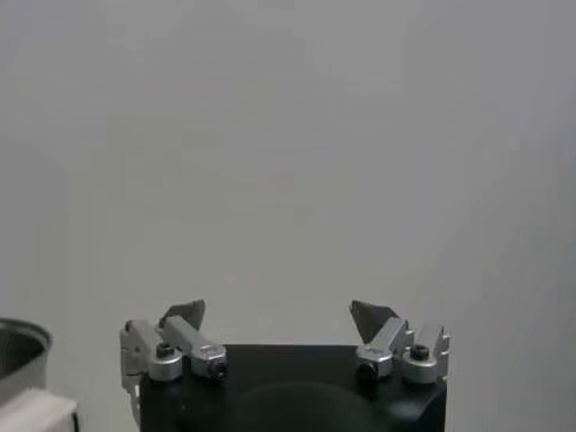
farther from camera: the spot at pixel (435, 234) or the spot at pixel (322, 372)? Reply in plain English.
The spot at pixel (435, 234) is further away.
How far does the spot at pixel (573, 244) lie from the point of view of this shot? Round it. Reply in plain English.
The camera is 20 inches from the spot at pixel (573, 244).
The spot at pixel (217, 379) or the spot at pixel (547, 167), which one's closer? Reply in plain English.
It looks like the spot at pixel (217, 379) is nearer.
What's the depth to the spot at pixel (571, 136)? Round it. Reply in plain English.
It's 20 inches away.
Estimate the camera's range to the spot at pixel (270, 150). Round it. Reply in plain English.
22 inches from the camera.
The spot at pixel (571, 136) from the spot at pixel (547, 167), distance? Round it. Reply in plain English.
About 2 inches, straight-line.
